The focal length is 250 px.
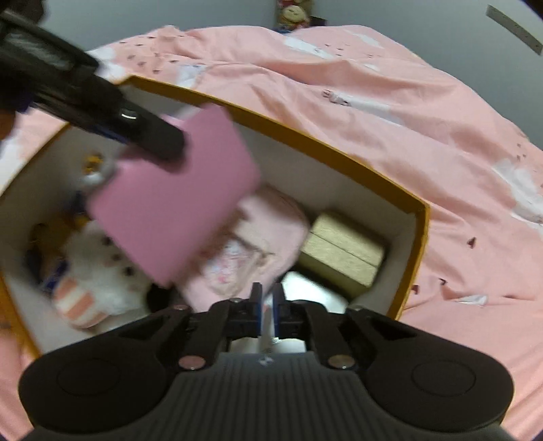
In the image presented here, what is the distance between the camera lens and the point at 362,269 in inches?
6.27

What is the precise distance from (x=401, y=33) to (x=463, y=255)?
1.645 m

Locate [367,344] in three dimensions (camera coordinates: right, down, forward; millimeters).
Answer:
(29, 34, 65)

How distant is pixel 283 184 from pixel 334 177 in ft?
0.144

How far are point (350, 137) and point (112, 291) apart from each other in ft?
0.931

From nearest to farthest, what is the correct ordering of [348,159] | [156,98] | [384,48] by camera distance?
[348,159] < [156,98] < [384,48]

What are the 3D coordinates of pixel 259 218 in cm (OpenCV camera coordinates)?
(-0.6, -0.7, 17.9)

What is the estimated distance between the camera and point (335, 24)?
4.337 ft

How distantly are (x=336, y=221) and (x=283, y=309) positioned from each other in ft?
0.307

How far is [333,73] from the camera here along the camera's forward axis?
35.1 centimetres

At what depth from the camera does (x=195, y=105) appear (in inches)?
6.62

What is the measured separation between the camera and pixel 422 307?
0.630 feet

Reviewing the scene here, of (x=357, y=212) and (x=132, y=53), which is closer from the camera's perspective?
(x=357, y=212)

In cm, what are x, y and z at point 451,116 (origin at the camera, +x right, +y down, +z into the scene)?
(28.5, -17.3, 28.8)

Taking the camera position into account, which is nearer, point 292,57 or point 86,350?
point 86,350

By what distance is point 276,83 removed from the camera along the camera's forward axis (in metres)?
0.326

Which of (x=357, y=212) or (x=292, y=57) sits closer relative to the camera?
(x=357, y=212)

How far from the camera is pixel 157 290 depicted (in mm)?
177

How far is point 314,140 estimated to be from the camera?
139mm

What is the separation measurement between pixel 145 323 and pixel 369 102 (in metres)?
0.392

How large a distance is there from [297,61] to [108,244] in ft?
1.251

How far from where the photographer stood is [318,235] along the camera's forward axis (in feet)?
0.560

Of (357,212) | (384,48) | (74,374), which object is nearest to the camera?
(74,374)
